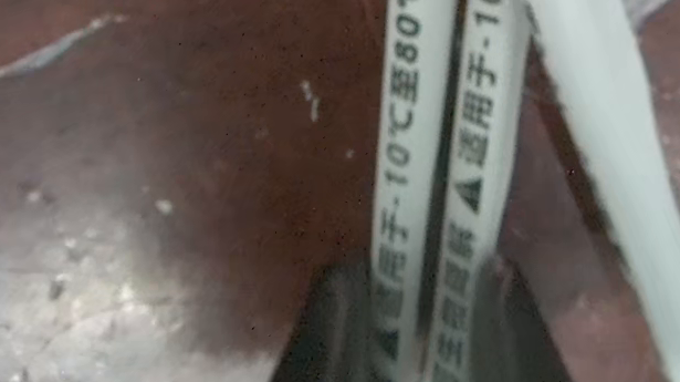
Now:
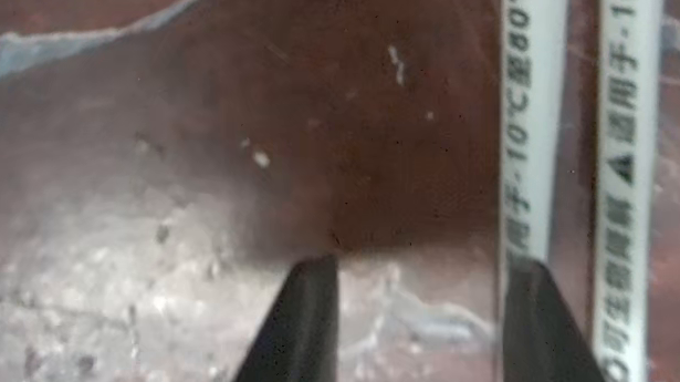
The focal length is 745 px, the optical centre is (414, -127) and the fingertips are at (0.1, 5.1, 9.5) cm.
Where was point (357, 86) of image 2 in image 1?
[268, 125]
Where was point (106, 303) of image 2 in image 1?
out of view
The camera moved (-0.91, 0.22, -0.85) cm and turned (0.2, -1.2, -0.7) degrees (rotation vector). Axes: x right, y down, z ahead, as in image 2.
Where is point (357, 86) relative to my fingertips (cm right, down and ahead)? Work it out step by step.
Match in image 1: (268, 125)
Lens distortion: small
Corrected for the turn = (268, 125) rotated by (-0.2, 1.2, 0.7) degrees = (281, 125)
Disparity in x = 281 - 357 = -76 px
Pixels from centre = 281 - 414 = -133 px
Depth = (focal length * move right - pixels from centre * move ahead) / disparity = (745 * (-0.91) - (-133) * (-0.85)) / (-76) = (-677.95 - 113.05) / (-76) = -791 / (-76) = 10.4 cm
Right of the camera: about -0.8 cm
Down from the camera: about 2.8 cm
From the fingertips = (right, down, depth) - fingertips = (-0.8, 2.8, 10.4) - (0.1, 5.1, 9.5) = (-0.9, -2.3, 0.9) cm
Is that point where the fingertips would close? no
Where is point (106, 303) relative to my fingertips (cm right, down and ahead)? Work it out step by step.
Match in image 1: out of view, so can't triangulate
Depth: about 10.4 cm
Right of the camera: about -4.3 cm
Down from the camera: about 5.6 cm
From the fingertips = (right, down, depth) - fingertips = (-4.3, 5.6, 10.4) - (0.1, 5.1, 9.5) = (-4.4, 0.5, 0.9) cm
Is that point where the fingertips would close? maybe
